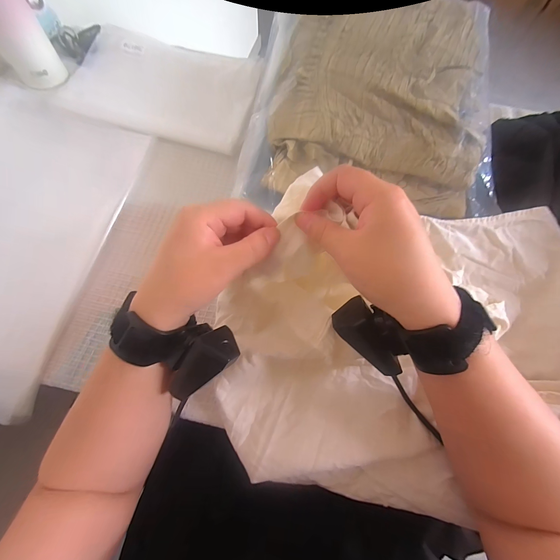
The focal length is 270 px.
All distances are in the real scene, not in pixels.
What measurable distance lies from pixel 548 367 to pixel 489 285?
9.8cm

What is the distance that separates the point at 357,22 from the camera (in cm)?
35.2

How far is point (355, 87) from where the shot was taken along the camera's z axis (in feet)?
1.06

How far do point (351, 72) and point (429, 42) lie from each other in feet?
0.40

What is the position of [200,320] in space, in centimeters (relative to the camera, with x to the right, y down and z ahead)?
(-9.5, 4.7, 31.7)

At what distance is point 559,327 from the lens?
0.937 ft

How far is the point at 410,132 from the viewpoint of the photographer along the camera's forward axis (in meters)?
0.32

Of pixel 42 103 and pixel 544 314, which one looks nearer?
pixel 544 314

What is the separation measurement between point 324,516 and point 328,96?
549 millimetres

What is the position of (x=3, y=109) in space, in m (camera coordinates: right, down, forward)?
(-0.425, -0.263, 0.411)

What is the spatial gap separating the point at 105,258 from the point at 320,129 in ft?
1.01

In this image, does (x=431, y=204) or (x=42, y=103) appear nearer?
(x=431, y=204)

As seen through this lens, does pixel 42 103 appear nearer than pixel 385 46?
No

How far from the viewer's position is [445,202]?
0.30m

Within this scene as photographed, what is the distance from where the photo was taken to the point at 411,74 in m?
0.33

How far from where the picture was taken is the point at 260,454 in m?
0.26

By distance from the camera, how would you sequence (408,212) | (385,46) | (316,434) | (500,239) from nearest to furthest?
(408,212), (316,434), (500,239), (385,46)

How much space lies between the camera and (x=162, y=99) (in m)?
0.45

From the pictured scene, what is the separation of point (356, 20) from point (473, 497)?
0.55m

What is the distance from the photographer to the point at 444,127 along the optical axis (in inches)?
12.45

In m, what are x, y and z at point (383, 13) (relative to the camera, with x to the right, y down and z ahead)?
(0.139, -0.357, 0.359)

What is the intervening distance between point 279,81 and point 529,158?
1.137 feet

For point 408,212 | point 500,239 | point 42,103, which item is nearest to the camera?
point 408,212
